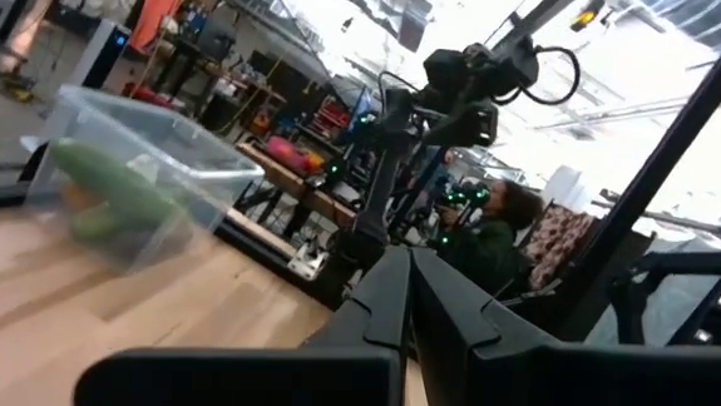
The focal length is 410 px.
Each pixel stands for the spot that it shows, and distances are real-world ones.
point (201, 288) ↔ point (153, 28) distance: 499 cm.
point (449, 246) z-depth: 201 cm.
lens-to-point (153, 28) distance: 457 cm.
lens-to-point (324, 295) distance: 73 cm.
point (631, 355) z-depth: 3 cm.
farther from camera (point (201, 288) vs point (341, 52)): Point (341, 52).
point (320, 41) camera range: 521 cm.
